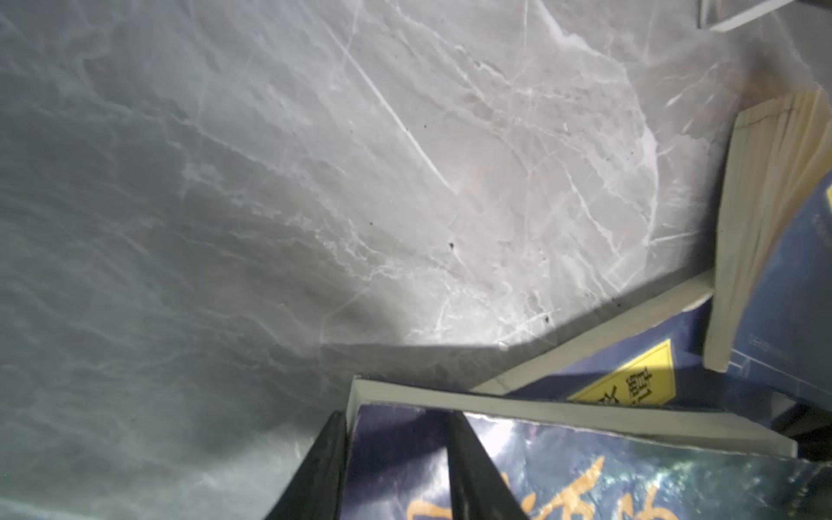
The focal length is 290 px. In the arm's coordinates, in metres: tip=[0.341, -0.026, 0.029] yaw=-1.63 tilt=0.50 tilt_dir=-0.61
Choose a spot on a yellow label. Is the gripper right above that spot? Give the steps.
Yellow label: at (642, 381)
Spot straight below the gripper: (396, 431)
Offset right in the image ≈ 0.124 m
Offset up in the image ≈ -0.004 m
Image right, in the arm's axes = (cos(yaw), sin(yaw)) = (cos(-1.63), sin(-1.63)) = (-0.059, -0.998)
Image up, in the arm's axes = (-sin(yaw), cos(yaw)) = (0.998, -0.059)
Move = offset right × image right + offset up × image up = 0.124 × (-0.059, -0.998) + (-0.004) × (0.998, -0.059) = (-0.011, -0.124) m
Goal = tip + move = (0.341, -0.026) + (-0.011, -0.124) = (0.330, -0.150) m
Distance to move = √((-0.011)² + (-0.124)²) = 0.124 m
Lined up (within 0.02 m)? 0.124 ≥ 0.02, so no
